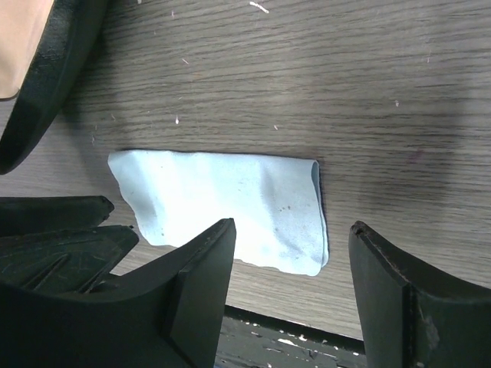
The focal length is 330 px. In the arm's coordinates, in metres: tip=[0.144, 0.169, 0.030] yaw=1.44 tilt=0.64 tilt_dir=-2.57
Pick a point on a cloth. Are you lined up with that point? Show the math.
Cloth: at (186, 189)
Where the gripper would land, going straight down: (308, 209)
Gap right in the picture ≈ -0.079 m
Gap up in the picture ≈ -0.003 m
Picture right, in the arm's axes = (cos(yaw), sin(yaw)) = (cos(1.44), sin(1.44)) = (0.130, 0.991)
Picture up, in the arm's axes = (-sin(yaw), cos(yaw)) = (-0.991, 0.130)
Move = gap right * picture right + gap up * picture up = -0.079 * (0.130, 0.991) + (-0.003) * (-0.991, 0.130) = (-0.007, -0.079) m
Target = tip + move = (0.144, 0.169) + (-0.007, -0.079) = (0.137, 0.090) m
Length of the move = sqrt((-0.007)^2 + (-0.079)^2) = 0.079 m
Lined up (within 0.02 m)? 0.079 >= 0.02, so no
